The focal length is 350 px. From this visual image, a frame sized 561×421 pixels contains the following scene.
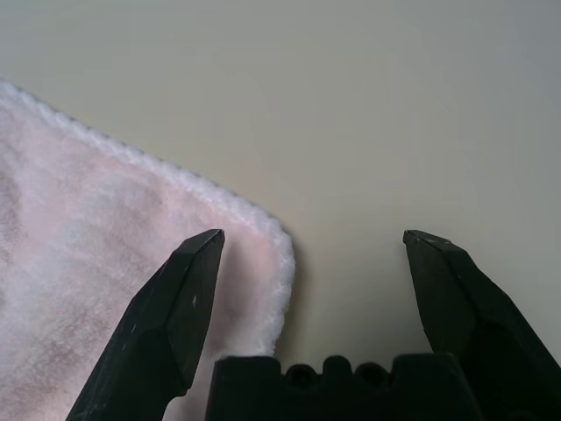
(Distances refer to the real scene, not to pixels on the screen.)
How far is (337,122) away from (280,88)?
1.40 inches

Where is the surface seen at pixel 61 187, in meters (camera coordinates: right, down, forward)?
(-0.091, -0.010, 0.146)

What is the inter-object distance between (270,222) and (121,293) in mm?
65

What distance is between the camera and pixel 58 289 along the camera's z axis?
132 millimetres

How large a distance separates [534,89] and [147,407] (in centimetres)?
23.0

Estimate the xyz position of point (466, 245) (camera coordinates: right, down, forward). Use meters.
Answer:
(0.082, 0.015, 0.149)

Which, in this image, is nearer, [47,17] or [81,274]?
[81,274]

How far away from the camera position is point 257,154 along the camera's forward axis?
0.163 meters

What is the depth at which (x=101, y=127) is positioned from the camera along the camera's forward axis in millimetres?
163

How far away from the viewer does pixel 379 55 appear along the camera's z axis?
0.633 feet

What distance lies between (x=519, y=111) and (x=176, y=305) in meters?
0.196

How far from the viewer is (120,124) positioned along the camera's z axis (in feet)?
0.538

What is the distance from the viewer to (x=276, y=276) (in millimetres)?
139

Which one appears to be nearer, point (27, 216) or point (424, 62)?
point (27, 216)

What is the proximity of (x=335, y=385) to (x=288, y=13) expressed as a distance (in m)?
0.206

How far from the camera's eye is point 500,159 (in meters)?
0.168

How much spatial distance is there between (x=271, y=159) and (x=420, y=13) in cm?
14.0

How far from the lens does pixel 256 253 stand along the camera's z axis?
0.469 feet

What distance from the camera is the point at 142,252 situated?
0.139 metres

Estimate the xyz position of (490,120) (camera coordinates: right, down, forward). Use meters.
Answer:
(0.110, -0.046, 0.177)
